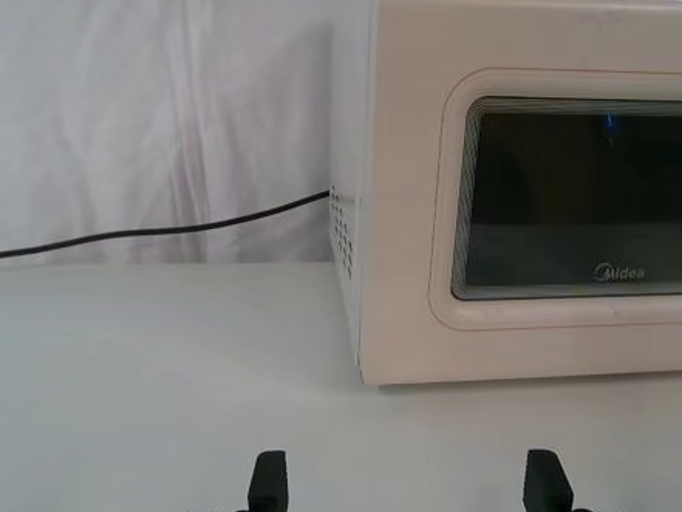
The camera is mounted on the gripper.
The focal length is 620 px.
(1) Depth reading at the spot at pixel (x=671, y=438) (inches)?
Solution: That's 14.5in.
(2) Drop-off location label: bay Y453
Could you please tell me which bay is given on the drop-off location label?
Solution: Bay Y453
(3) If you stretched a string from the spot at pixel (x=40, y=235) straight to the door @ (x=641, y=203), how long would it be (inches)?
Solution: About 23.5in, straight-line.
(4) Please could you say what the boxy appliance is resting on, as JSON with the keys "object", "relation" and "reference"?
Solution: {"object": "microwave", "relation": "on", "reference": "white tabletop"}
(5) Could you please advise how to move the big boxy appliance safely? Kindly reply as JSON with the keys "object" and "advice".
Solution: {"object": "microwave", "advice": "Make sure it is unplugged, keep the door shut, and lift it from underneath with both hands rather than pulling on the door."}
(6) Tell me the distance between the camera and the door @ (x=641, y=203). I need it in inches.
Solution: Around 14.7in.
(7) Distance, the spot at pixel (x=322, y=406) to the spot at pixel (x=671, y=438) (inches)?
Solution: My estimate is 8.8in.
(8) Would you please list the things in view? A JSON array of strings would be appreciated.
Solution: ["microwave", "black cord", "white tabletop", "pale fabric backdrop", "two black gripper fingers"]
